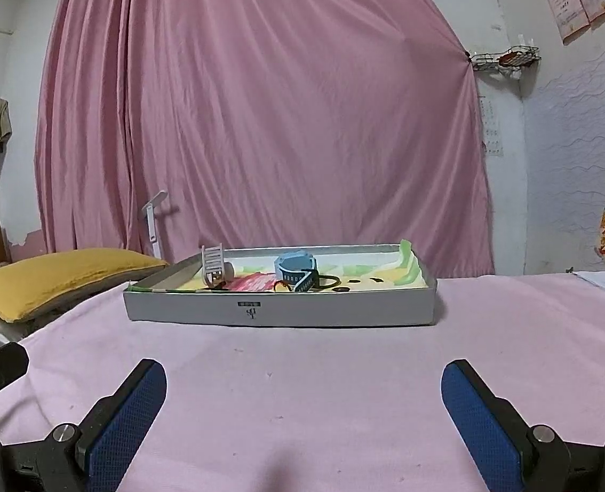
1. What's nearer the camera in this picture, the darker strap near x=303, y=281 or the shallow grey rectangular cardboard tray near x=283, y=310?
The shallow grey rectangular cardboard tray is closer.
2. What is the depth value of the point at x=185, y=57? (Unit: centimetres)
Close to 130.3 centimetres.
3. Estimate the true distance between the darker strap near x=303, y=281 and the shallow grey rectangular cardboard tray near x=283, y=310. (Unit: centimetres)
7.7 centimetres or so.
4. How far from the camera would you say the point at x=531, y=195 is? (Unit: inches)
Estimated at 45.1 inches.
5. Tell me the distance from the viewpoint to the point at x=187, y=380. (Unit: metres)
Somewhere near 0.226 metres.
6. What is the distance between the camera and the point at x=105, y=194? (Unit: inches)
Maybe 58.8 inches.
